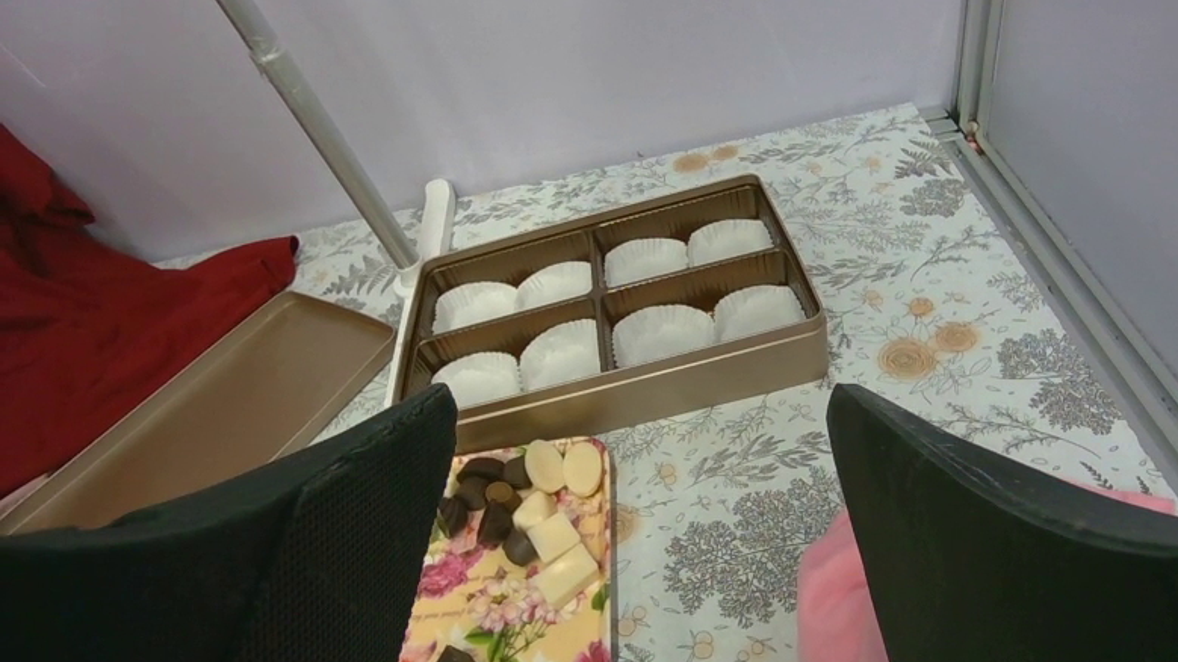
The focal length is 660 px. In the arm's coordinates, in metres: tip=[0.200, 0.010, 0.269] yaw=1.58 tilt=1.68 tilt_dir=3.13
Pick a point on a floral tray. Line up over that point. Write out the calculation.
Floral tray: at (483, 612)
Going straight down, the gripper lands: below the image
Offset right in the image ~ -0.165 m
Offset up in the image ~ 0.068 m
Image right, in the arm's axes = (cos(yaw), sin(yaw)) = (cos(1.58), sin(1.58)) = (-0.009, 1.000)
Image up, in the arm's axes = (-sin(yaw), cos(yaw)) = (-1.000, -0.009)
Move = offset right * image right + offset up * image up = -0.165 * (-0.009, 1.000) + 0.068 * (-1.000, -0.009) = (-0.067, -0.166) m
Goal = tip + move = (0.200, 0.010) + (-0.067, -0.166) = (0.133, -0.156) m
Distance to move = sqrt((-0.067)**2 + (-0.166)**2) = 0.179 m
Already lined up (within 0.02 m)? 0.179 >= 0.02, so no
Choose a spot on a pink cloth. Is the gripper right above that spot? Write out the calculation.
Pink cloth: at (840, 635)
Going straight down, the gripper lands: below the image
Offset right in the image ~ 0.042 m
Offset up in the image ~ 0.021 m
Image right, in the arm's axes = (cos(yaw), sin(yaw)) = (cos(1.58), sin(1.58)) = (-0.009, 1.000)
Image up, in the arm's axes = (-sin(yaw), cos(yaw)) = (-1.000, -0.009)
Move = offset right * image right + offset up * image up = 0.042 * (-0.009, 1.000) + 0.021 * (-1.000, -0.009) = (-0.021, 0.042) m
Goal = tip + move = (0.200, 0.010) + (-0.021, 0.042) = (0.179, 0.052) m
Distance to move = sqrt((-0.021)**2 + 0.042**2) = 0.047 m
Lined up (within 0.02 m)? 0.047 >= 0.02, so no
